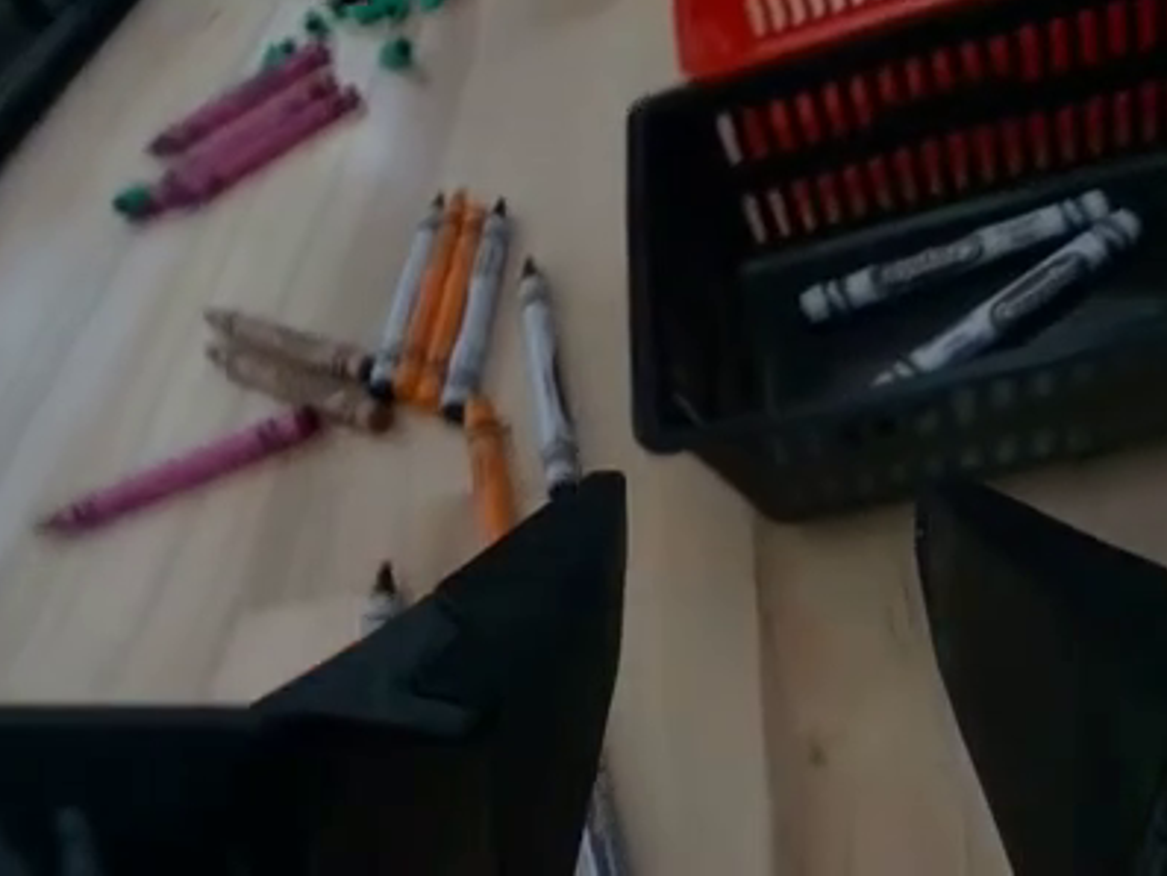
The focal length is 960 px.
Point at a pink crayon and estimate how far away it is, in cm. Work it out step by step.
Position in the image: (289, 430)
Endpoints: (47, 531), (315, 417)
Size in the image = sqrt((315 - 47)^2 + (531 - 417)^2) = 291 px
Physical size: about 9.0 cm
Distance from the camera = focal length * physical size / size in the image = 960 * 9.0 / 291 = 29.7 cm
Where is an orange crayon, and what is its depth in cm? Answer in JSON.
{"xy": [451, 307], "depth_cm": 28.7}
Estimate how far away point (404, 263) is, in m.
0.32
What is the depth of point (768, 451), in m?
0.17
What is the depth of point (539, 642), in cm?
6.6
